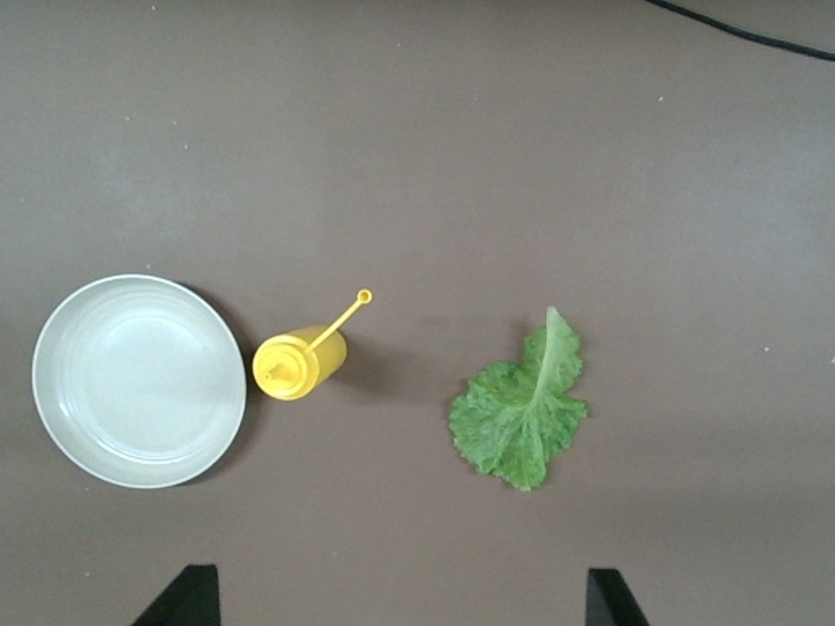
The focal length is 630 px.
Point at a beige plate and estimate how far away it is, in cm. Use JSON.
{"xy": [138, 378], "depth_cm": 58.8}
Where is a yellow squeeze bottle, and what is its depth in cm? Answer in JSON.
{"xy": [300, 362], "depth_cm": 43.6}
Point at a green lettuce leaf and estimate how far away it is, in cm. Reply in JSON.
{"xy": [521, 409], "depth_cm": 57.3}
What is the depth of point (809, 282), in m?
0.58
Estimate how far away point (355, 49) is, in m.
0.56
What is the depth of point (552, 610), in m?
0.62
